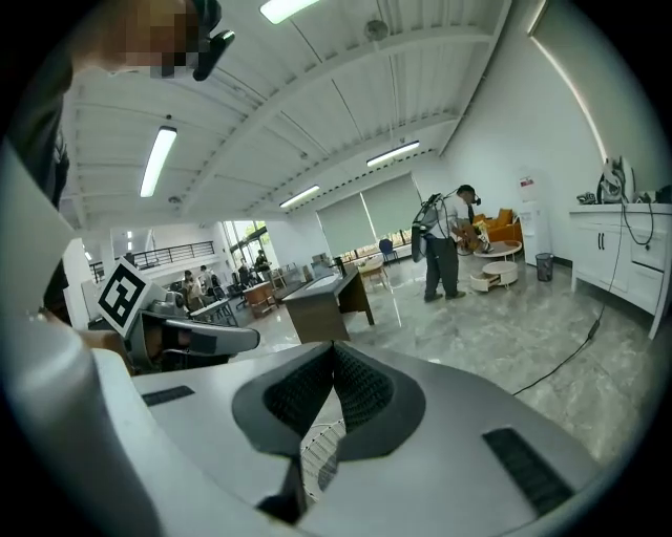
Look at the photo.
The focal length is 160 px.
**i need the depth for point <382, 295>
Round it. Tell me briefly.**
In this image, the depth of point <382, 295> is roughly 2.6 metres.

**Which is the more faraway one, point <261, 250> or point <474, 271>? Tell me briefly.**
Comparing point <474, 271> and point <261, 250>, the more distant object is point <261, 250>.

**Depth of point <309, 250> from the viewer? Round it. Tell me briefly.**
The estimated depth of point <309, 250> from the camera is 5.1 metres.

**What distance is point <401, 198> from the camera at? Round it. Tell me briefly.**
Seen from the camera, point <401, 198> lies at a depth of 4.2 metres.

